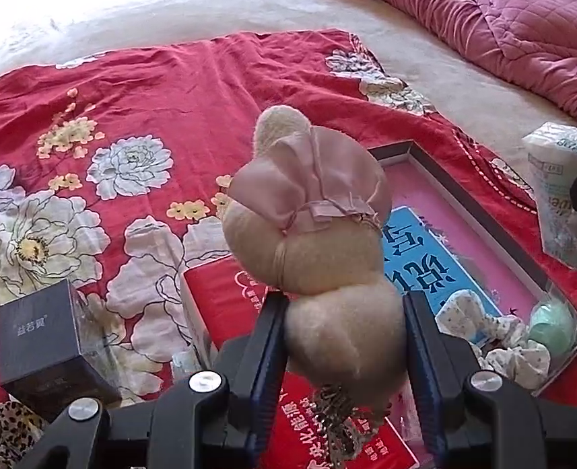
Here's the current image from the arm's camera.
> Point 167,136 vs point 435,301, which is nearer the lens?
point 435,301
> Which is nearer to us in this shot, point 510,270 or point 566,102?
point 510,270
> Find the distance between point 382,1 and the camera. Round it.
about 0.90 m
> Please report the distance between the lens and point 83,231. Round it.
about 0.38 m
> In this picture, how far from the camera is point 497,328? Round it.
about 0.31 m
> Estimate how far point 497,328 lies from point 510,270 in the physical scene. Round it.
about 0.09 m
